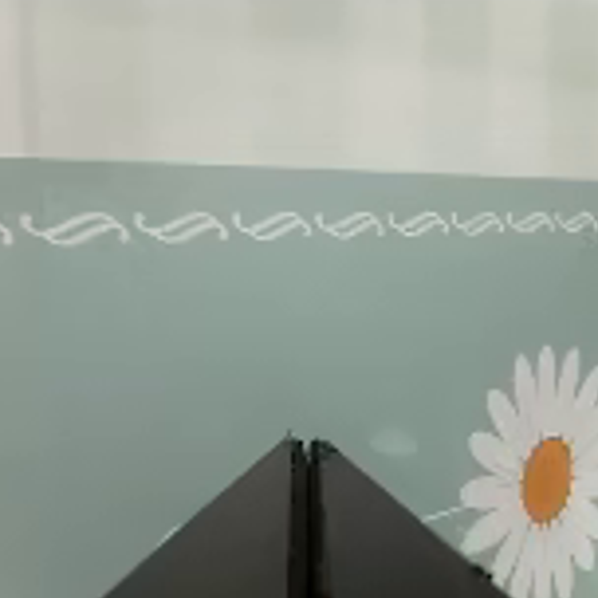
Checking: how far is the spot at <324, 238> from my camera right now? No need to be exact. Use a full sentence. The camera is separated from the spot at <324, 238> by 325 mm.
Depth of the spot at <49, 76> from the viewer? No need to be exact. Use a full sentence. From where the picture was taken, the spot at <49, 76> is about 259 mm away.
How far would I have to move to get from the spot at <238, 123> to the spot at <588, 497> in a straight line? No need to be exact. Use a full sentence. Measured in 3D, the distance from the spot at <238, 123> to the spot at <588, 497> is 255 mm.
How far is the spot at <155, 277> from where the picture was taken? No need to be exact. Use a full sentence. The z-distance from the camera to the spot at <155, 277> is 283 mm.
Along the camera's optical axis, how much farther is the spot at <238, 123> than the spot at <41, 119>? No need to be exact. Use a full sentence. The distance from the camera to the spot at <238, 123> exceeds that to the spot at <41, 119> by 42 mm.
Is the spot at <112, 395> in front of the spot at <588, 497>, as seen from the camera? Yes
